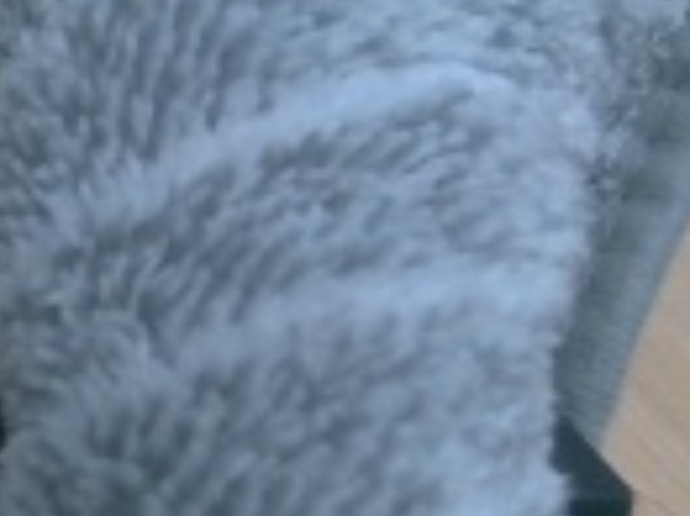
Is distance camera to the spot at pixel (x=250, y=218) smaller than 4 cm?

No

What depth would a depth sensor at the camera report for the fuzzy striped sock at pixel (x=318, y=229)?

6.8 cm

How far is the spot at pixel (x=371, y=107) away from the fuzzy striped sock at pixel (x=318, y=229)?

0.8 cm

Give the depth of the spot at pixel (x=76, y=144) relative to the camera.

7.1 cm

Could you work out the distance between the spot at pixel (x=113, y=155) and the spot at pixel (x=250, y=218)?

1.0 cm

